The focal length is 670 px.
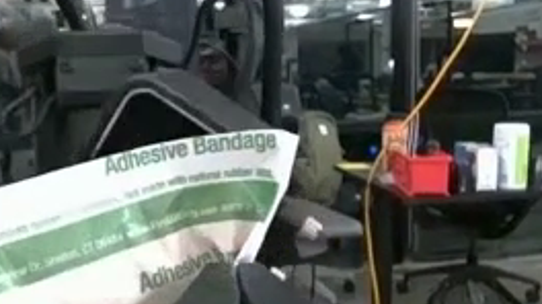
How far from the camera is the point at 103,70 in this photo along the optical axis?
9.50 inches

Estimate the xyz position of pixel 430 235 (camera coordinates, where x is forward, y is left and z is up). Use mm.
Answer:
(3583, -809, -436)

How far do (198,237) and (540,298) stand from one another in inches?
140.77

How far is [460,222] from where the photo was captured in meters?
3.089

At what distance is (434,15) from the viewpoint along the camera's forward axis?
3705 millimetres

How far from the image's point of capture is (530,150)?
2318 millimetres

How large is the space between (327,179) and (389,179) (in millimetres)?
611

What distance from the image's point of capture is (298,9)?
11.825ft

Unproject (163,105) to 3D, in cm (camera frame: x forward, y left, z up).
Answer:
(18.4, 3.1, 1.3)

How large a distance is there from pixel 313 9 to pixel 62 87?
136.71 inches

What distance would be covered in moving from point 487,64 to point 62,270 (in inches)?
153.15

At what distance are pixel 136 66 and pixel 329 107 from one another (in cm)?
345.1

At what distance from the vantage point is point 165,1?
1.050 metres

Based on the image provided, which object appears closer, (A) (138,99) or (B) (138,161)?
(B) (138,161)

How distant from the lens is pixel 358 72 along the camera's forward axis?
3.682 m

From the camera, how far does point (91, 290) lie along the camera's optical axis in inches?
4.35

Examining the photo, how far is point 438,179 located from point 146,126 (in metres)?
2.143

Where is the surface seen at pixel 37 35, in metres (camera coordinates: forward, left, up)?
(0.245, 0.089, 0.044)

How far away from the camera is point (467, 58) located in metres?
3.759
